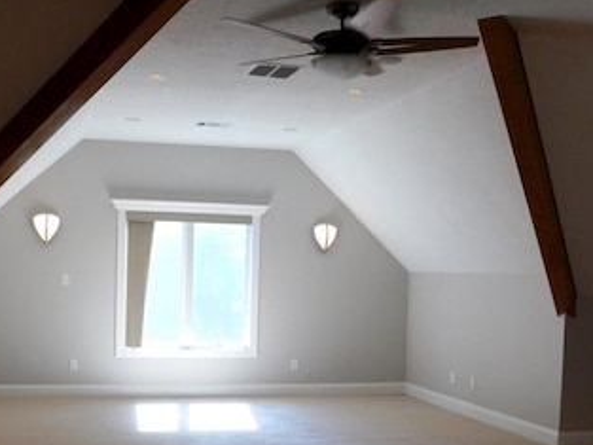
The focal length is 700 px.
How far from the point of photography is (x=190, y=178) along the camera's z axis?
759 centimetres

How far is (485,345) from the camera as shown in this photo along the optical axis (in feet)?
22.2

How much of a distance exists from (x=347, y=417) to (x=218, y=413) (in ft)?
4.02

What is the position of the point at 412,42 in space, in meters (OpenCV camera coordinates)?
(0.55, -0.86, 3.63)

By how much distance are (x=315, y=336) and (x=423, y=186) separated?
2.39m

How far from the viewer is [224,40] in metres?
4.27

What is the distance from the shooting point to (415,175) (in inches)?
247

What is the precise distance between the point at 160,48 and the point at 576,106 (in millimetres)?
2562

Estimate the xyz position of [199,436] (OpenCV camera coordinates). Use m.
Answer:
(-0.78, 1.74, 5.51)

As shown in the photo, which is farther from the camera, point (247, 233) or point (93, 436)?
point (247, 233)

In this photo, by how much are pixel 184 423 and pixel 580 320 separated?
11.1 feet

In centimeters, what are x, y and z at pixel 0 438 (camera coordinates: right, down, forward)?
(-234, 170, 517)

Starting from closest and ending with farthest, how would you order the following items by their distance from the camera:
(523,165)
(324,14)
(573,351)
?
(324,14) → (523,165) → (573,351)

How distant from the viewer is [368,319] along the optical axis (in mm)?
8093

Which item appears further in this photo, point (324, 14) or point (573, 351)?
point (573, 351)

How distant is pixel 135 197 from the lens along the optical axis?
7.40 metres

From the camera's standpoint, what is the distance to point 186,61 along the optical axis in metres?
4.67

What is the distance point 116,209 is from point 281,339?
2.31m

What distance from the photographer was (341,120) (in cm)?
633

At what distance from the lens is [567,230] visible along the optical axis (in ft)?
17.5

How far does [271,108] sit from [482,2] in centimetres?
240

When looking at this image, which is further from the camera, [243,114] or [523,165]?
[243,114]

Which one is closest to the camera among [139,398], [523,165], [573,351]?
[523,165]
